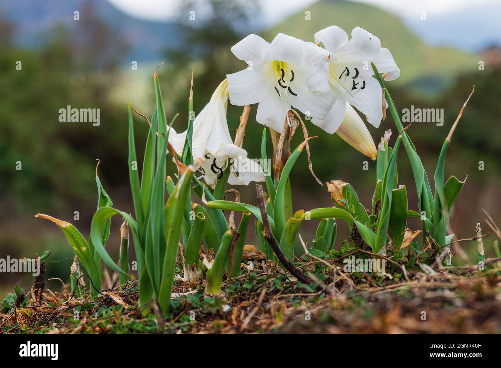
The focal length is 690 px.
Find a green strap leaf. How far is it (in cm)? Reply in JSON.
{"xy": [173, 236], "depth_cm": 73.9}
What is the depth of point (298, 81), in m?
0.842
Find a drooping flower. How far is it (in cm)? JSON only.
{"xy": [217, 144], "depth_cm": 83.2}
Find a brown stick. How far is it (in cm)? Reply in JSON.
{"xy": [273, 240], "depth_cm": 77.2}
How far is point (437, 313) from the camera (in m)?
0.661
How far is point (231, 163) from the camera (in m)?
0.858
